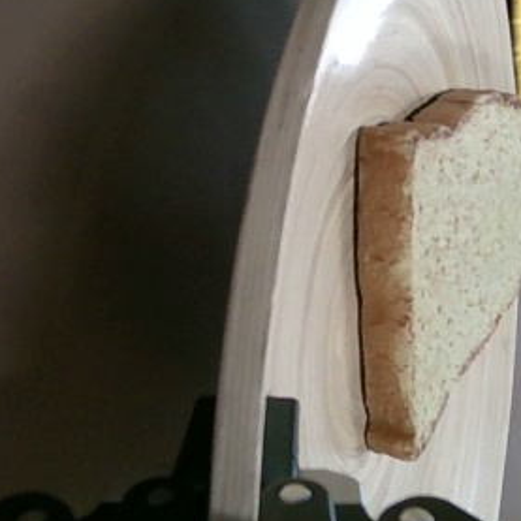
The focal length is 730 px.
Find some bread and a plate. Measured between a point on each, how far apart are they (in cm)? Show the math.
Bread: at (444, 179), depth ≈ 24.6 cm
Plate: at (403, 19), depth ≈ 23.7 cm
Offset across the image ≈ 5.4 cm
Depth offset = 24.6 − 23.7 = 0.9 cm
Total distance = √(offset across the image² + depth offset²) = √(5.4² + 0.9²) = 5.5 cm
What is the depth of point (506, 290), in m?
0.327
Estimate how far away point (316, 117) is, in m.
0.188
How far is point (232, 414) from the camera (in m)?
0.116
